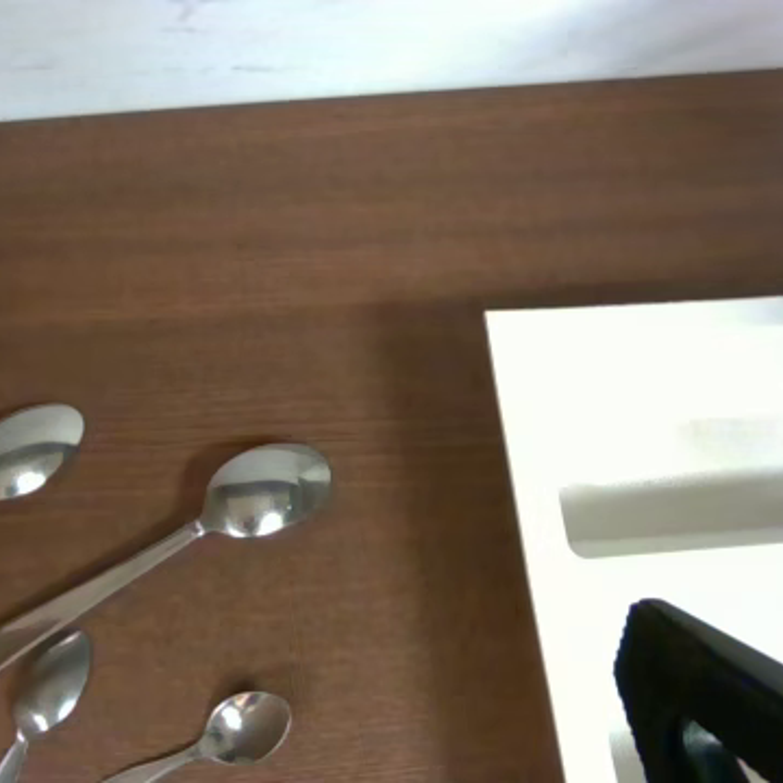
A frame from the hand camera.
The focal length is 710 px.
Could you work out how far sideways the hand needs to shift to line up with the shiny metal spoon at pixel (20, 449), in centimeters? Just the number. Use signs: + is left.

13.2

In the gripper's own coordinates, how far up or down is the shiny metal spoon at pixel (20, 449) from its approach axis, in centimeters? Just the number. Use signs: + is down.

10.3

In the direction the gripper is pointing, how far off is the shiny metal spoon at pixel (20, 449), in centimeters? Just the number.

22.5

